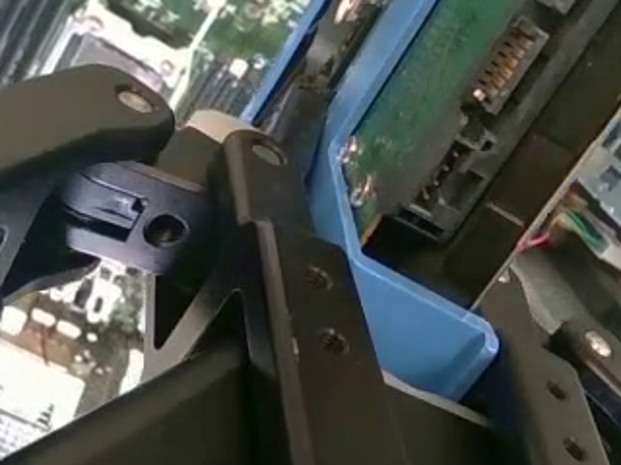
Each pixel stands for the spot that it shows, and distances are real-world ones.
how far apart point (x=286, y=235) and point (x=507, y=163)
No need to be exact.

Approximately 4cm

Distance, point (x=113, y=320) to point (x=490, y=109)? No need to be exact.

Approximately 46cm

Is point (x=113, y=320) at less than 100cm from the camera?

Yes

